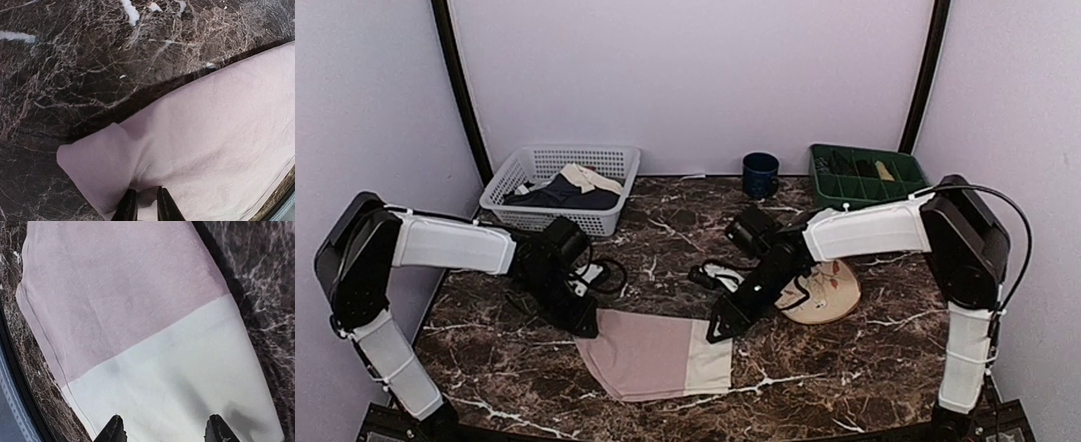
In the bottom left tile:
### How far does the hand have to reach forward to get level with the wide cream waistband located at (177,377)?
The approach depth from the fingertips to the wide cream waistband located at (177,377) is about 25 mm.

